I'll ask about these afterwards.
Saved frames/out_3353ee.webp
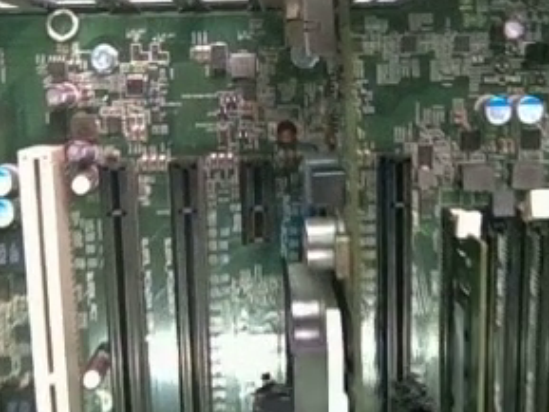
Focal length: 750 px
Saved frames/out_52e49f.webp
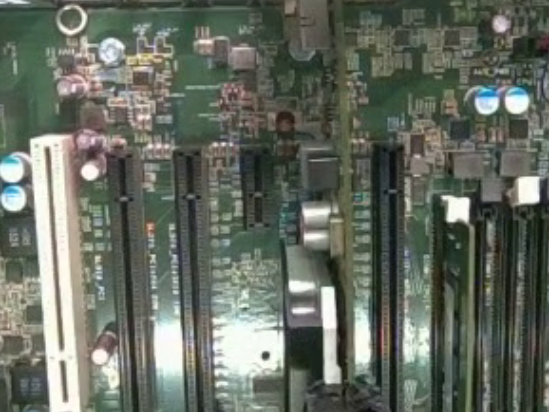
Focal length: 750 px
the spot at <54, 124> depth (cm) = 23.2
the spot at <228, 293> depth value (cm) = 24.1
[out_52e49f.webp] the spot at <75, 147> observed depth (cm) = 22.9
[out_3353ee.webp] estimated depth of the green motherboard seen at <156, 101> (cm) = 22.0
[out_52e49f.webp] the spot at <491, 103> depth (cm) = 22.3
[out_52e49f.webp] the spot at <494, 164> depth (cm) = 23.5
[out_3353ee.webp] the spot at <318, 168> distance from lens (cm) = 16.5
